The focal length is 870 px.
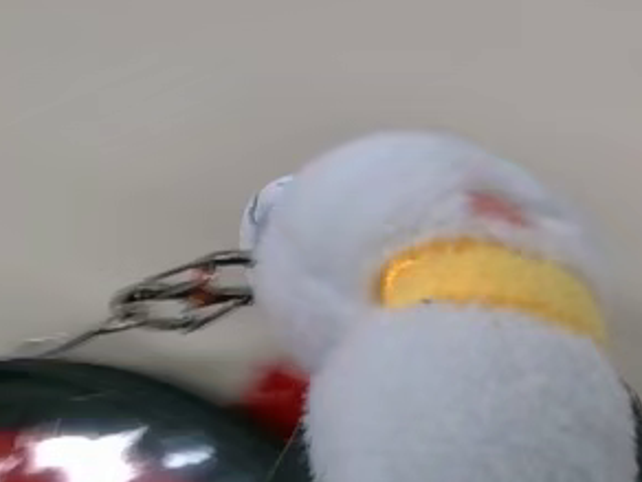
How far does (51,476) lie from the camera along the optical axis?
0.160 metres

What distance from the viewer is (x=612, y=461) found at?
0.209ft

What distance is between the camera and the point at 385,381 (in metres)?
0.066

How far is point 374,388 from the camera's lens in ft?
0.218

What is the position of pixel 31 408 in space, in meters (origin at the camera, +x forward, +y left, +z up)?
(0.167, 0.055, -0.032)

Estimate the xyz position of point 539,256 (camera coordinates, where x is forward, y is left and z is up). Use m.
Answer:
(0.075, -0.019, -0.001)

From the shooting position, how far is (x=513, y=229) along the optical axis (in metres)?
0.079

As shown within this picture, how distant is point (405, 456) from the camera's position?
6.2 centimetres

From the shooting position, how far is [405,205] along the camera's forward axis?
0.280 feet

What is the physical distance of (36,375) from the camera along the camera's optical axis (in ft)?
0.556

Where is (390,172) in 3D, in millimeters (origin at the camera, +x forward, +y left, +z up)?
(93, -8, 7)

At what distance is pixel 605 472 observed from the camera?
6.3 centimetres
